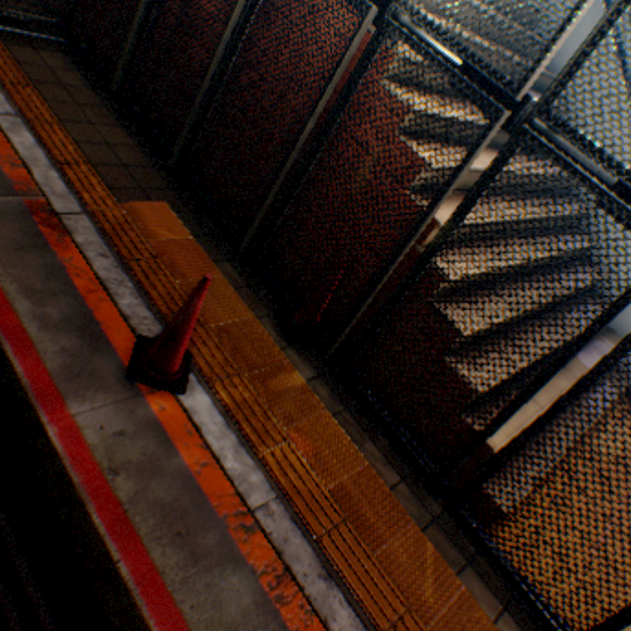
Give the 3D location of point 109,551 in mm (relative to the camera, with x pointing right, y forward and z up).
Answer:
(-1041, 3121, -1173)

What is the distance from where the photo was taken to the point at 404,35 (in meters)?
3.91

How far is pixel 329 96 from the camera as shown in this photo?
4407mm

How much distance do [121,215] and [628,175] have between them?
3.87 m

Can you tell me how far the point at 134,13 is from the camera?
227 inches

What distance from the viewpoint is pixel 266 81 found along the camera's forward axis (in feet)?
15.6

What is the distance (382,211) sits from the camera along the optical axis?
4.25m

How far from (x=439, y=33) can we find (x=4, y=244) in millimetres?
3329

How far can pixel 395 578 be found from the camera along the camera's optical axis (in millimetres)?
3809

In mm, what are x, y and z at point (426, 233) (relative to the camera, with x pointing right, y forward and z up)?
(834, 4347, 630)

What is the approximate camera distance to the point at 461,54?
3.67 m

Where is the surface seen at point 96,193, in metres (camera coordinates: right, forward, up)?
(-1.89, 5.05, 1.08)

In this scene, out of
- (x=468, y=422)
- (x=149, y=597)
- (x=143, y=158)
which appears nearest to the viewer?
(x=149, y=597)

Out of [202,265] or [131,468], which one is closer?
[131,468]

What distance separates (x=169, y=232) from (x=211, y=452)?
2202mm

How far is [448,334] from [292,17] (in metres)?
3.00

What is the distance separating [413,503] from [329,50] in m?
3.58

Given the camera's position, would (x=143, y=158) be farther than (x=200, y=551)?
Yes

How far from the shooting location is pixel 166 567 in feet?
10.4

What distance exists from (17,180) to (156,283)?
56.1 inches

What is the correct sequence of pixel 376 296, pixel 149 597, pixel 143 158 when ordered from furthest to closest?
pixel 143 158, pixel 376 296, pixel 149 597

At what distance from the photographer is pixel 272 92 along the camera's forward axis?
4.75 metres

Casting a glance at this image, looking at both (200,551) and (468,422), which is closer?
(200,551)
